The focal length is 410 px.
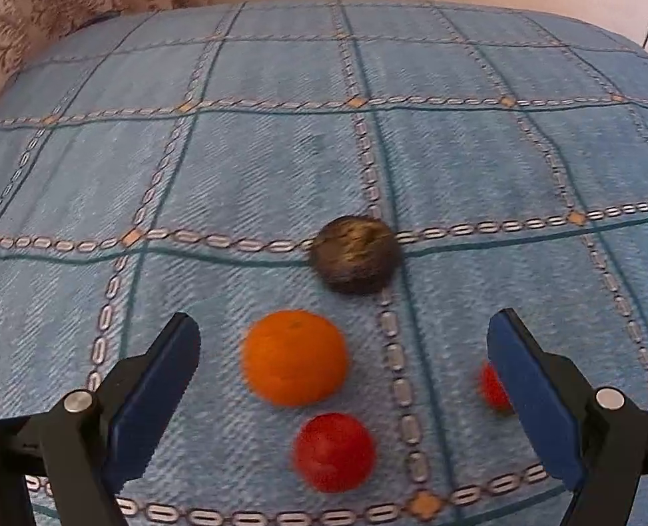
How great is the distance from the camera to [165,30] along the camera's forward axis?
1.241 feet

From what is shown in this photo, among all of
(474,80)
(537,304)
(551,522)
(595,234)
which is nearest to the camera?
(551,522)

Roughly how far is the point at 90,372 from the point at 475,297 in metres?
0.18

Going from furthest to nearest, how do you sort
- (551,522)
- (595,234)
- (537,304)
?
(595,234)
(537,304)
(551,522)

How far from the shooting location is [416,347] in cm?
17.1

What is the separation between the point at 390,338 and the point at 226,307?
0.07 metres

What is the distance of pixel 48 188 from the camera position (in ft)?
0.73

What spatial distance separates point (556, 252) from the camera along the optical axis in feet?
0.65

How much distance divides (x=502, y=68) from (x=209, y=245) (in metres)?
0.31

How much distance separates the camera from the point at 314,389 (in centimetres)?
14.0

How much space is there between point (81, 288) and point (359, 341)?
5.40 inches

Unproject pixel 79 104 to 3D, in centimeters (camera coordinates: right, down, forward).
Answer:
(-21.1, -12.6, 28.4)

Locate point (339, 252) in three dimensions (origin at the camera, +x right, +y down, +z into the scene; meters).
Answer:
(0.007, -0.005, 0.178)

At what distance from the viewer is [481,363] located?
0.17 m

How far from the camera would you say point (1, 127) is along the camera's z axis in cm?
26.4

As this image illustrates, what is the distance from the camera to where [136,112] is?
0.894ft

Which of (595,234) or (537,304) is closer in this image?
(537,304)

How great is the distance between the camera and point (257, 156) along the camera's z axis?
0.799 feet

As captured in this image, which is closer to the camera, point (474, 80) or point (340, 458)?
point (340, 458)

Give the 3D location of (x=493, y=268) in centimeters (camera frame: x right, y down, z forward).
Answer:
(8.5, 0.5, 19.5)

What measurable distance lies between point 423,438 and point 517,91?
29.0 cm

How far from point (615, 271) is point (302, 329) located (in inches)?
6.92

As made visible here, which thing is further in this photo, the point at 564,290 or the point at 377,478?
the point at 564,290
